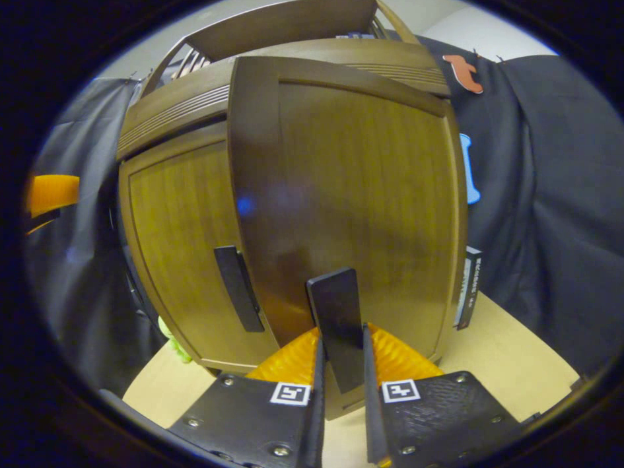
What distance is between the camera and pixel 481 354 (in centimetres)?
35.3

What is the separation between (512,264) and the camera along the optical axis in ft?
2.29

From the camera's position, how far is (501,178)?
2.011 feet

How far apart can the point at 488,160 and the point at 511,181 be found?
158 mm

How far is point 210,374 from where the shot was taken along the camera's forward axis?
15.36 inches

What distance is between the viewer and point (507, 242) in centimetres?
67.4

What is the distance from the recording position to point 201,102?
0.21m

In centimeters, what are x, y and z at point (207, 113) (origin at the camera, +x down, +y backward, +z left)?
(-18.2, -21.8, 14.9)

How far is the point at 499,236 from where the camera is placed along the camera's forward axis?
674 mm

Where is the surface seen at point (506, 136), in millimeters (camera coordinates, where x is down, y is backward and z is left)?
(-525, -554, -850)

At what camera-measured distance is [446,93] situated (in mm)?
196

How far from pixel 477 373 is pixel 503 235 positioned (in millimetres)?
716

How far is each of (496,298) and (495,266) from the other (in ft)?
0.79

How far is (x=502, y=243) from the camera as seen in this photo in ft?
2.23

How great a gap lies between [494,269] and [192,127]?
120.1 centimetres

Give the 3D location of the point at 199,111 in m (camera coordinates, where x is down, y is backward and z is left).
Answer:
(-0.189, -0.216, 0.164)

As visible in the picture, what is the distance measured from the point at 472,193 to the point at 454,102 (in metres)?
0.48
